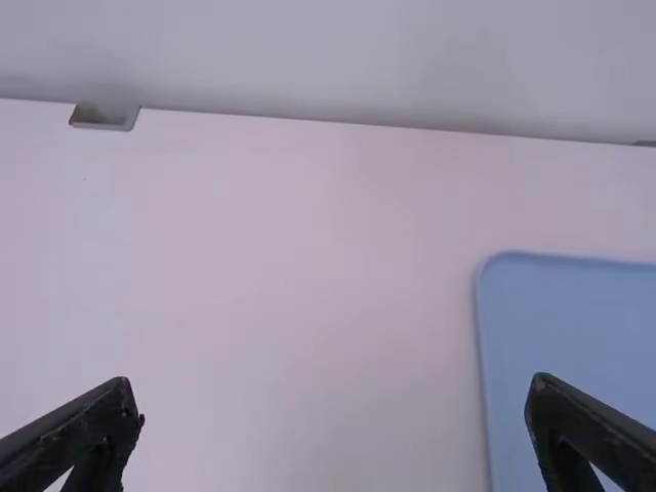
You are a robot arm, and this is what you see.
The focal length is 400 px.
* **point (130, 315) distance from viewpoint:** 314mm
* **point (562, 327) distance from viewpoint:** 322mm
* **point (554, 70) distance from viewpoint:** 369mm
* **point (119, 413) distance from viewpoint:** 88mm
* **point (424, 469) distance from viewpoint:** 275mm
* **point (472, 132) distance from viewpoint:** 439mm
